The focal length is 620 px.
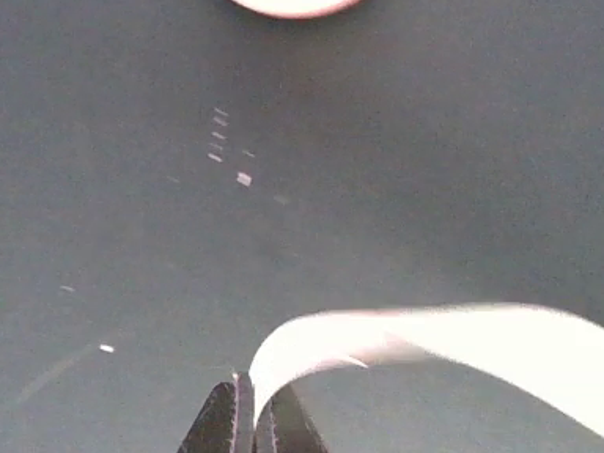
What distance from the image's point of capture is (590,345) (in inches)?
12.44

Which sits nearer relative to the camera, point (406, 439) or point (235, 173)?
point (406, 439)

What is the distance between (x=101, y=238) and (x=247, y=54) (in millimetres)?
132

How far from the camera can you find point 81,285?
0.324m

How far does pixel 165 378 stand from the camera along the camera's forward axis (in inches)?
12.41

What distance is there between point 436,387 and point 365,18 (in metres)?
0.204

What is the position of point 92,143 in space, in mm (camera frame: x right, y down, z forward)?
(-119, -47, 339)

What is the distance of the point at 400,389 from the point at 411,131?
13.5 cm

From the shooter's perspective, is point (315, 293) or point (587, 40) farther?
point (587, 40)

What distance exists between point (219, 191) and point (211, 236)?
2.5 centimetres

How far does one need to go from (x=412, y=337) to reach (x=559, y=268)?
0.082 m

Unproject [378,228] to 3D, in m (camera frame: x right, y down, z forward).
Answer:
(0.039, 0.001, 0.328)

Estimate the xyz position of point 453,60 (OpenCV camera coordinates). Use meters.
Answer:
(0.084, -0.092, 0.345)

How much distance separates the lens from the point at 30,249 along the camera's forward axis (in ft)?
1.076

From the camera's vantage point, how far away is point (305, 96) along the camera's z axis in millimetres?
342

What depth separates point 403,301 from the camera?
0.321m

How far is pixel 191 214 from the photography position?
331mm

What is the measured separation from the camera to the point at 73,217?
331 millimetres

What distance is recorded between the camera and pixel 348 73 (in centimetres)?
34.5

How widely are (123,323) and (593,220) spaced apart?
24.9 centimetres
